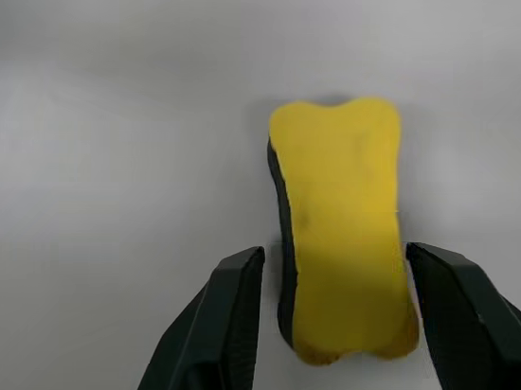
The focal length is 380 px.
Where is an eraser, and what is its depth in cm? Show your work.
Pixel: (345, 227)
Edges: (329, 106), (351, 354)
Size in pixels = sqrt((351 - 329)^2 + (354 - 106)^2) = 249 px
Actual size ≈ 6.7 cm
Distance from the camera = focal length * actual size / size in pixels = 380 * 6.7 / 249 = 10.2 cm
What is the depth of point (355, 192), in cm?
10.0
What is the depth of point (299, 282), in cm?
9.4
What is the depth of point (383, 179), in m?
0.101
